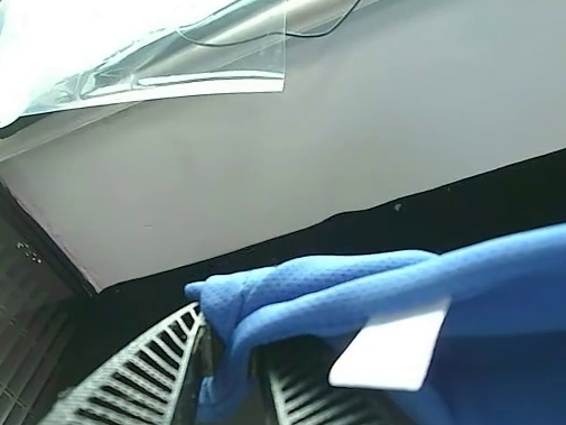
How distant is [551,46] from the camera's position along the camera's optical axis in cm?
55.2

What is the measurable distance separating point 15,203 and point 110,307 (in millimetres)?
212

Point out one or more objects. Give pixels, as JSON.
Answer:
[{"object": "white tag", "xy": [389, 348]}]

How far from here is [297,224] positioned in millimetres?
737

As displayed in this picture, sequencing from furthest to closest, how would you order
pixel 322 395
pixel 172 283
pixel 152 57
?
pixel 172 283
pixel 152 57
pixel 322 395

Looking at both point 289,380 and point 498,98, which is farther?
point 498,98

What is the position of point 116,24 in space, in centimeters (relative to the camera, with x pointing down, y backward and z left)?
(-21.5, -58.5, 19.1)

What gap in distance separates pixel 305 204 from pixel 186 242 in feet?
0.650

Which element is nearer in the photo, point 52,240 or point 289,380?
point 289,380

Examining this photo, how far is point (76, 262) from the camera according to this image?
815mm

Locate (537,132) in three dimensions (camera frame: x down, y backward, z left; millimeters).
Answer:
(-93, -613, -299)

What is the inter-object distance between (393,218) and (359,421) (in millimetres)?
626

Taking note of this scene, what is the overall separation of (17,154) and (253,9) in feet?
1.292

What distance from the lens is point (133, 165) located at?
0.701m

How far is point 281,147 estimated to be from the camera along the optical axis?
663mm

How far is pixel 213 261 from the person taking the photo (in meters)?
0.788

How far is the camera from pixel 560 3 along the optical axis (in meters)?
0.525

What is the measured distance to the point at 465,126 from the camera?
61.8 cm
